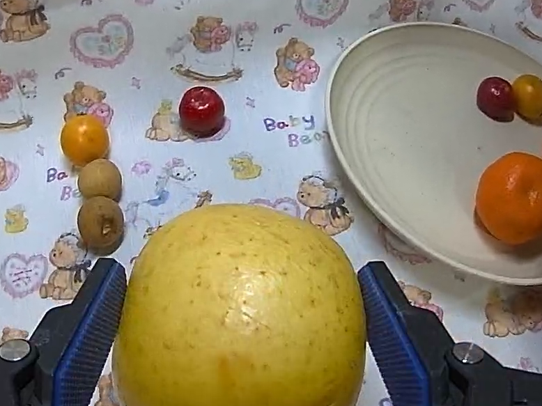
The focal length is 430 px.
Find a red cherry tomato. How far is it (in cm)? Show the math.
Position in the image: (202, 106)
Opposite edges: (202, 86), (202, 136)
Size in the image = 136 - 86 = 50 px
True size ~ 2.8 cm
Depth = focal length * true size / size in the image = 430 * 2.8 / 50 = 24.1 cm
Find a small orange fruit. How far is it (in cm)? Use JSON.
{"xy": [515, 196], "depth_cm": 17.1}
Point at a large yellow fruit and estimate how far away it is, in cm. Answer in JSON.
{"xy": [240, 341], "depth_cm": 8.5}
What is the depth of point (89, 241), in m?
0.196
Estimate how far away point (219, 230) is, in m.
0.102
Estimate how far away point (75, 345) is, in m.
0.075
